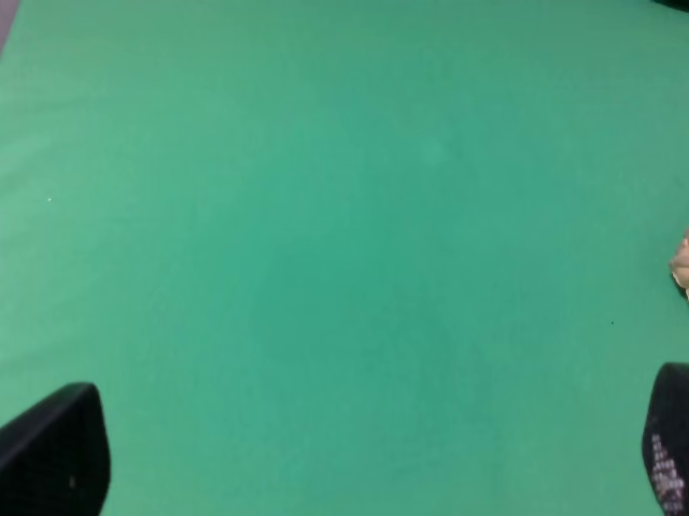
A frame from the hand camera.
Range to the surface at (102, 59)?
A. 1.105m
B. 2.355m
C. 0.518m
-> C
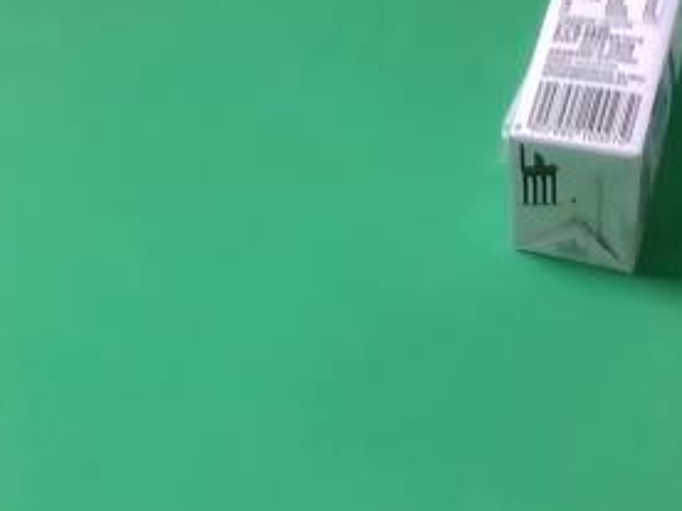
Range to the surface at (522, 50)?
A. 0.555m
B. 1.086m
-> A
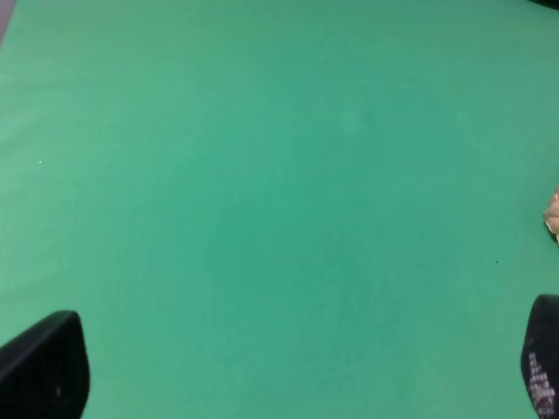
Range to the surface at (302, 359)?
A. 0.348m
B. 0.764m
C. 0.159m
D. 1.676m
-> A
